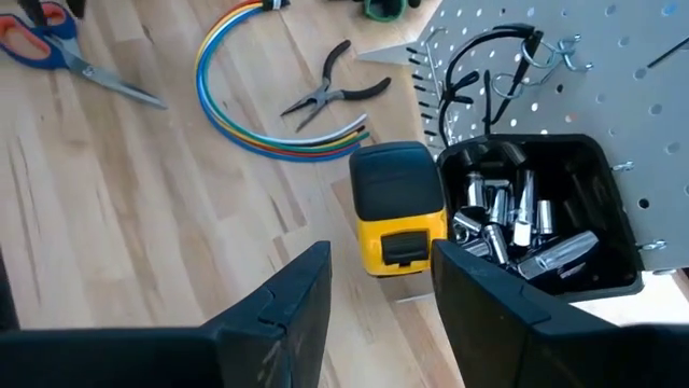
Is a rightward sweep from the image centre the one that risks meeting the black bin at 539,225? Format: JSON
Answer:
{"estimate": "yes"}
Which edge of the photo, right or left, is the black bin at 539,225 farther from? Format: JSON
Answer:
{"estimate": "left"}
